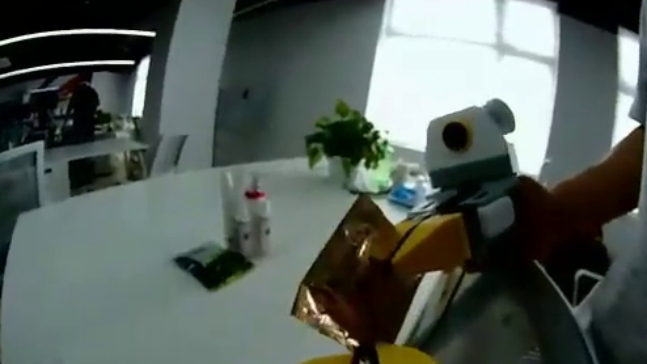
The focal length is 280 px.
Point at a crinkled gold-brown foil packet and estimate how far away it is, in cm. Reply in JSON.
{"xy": [352, 297], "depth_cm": 11.9}
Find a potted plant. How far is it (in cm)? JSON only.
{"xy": [343, 139], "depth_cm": 119.0}
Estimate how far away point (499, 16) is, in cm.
188.7
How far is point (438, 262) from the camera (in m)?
0.135
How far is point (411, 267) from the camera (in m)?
0.129
